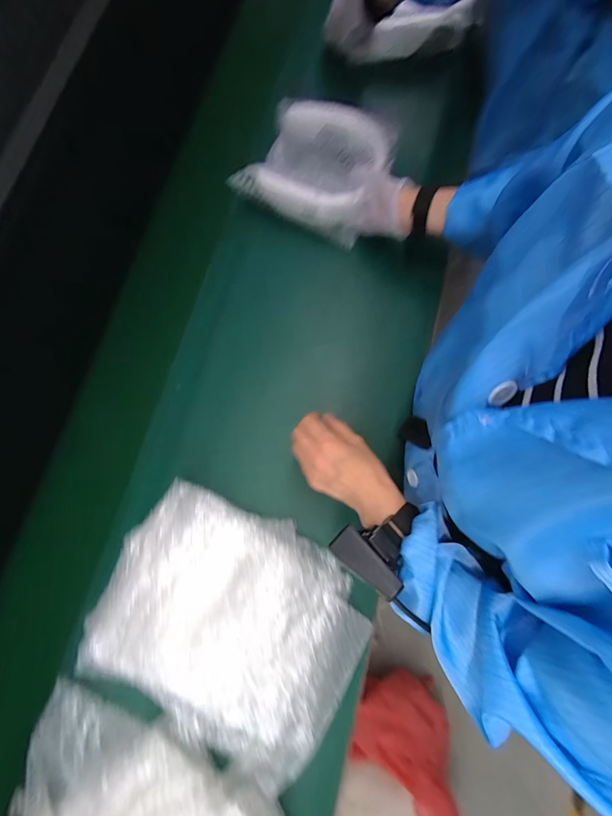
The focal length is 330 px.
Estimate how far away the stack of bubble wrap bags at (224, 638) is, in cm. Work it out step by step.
Opposite edges: (120, 551), (343, 698)
True size ≈ 33.4 cm
Size in pixels = √((343 − 120)² + (698 − 551)²) = 267 px
Depth = focal length × true size / size in pixels = 330 × 33.4 / 267 = 41.3 cm
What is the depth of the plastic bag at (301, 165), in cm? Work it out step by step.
Opposite edges: (243, 168), (377, 231)
True size ≈ 24.7 cm
Size in pixels = √((377 − 243)² + (231 − 168)²) = 148 px
Depth = focal length × true size / size in pixels = 330 × 24.7 / 148 = 55.1 cm
